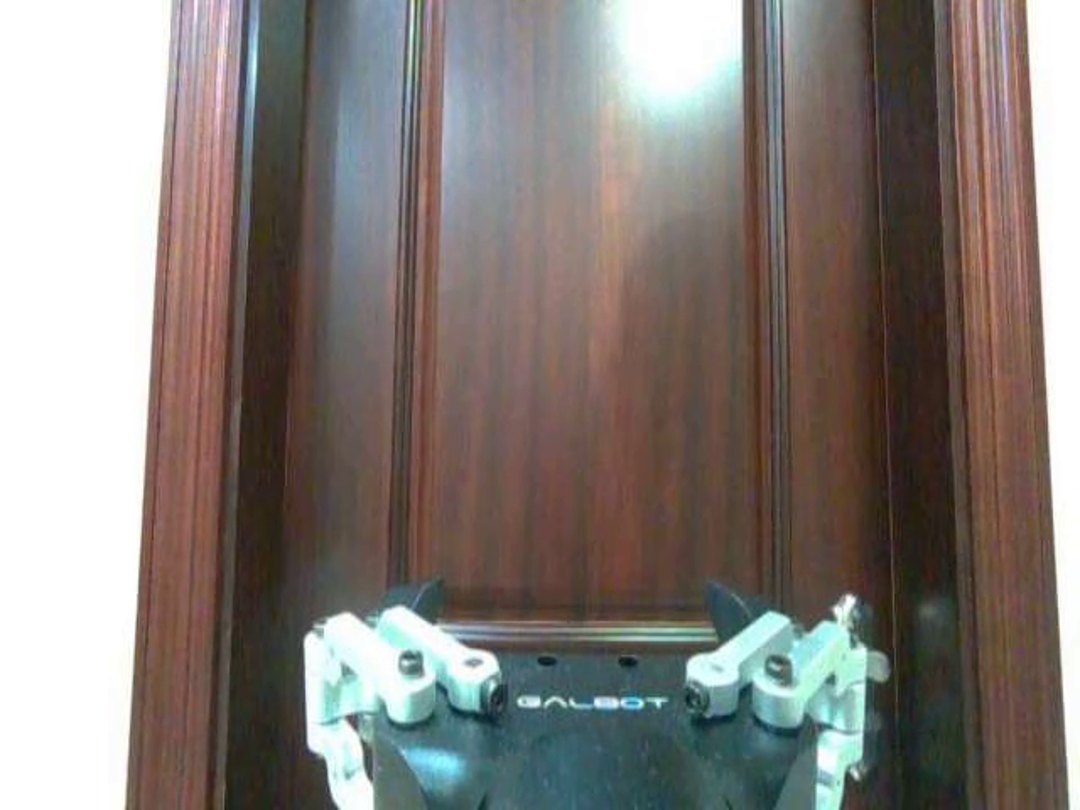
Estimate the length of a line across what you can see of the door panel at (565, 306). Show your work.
Physical span ≈ 37.0 cm
Edges: (426, 306), (755, 306)
Apparent span = 755 - 426 = 329 px
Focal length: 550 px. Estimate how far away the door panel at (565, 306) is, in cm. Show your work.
Depth = focal length · physical span / apparent span = 550 · 37.0 / 329 = 61.9 cm
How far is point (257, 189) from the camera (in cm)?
53.9
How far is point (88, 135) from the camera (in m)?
0.546
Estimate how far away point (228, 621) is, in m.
0.494
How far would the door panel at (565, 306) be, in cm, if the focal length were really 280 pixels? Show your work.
Depth = focal length · physical span / apparent span = 280 · 37.0 / 329 = 31.5 cm
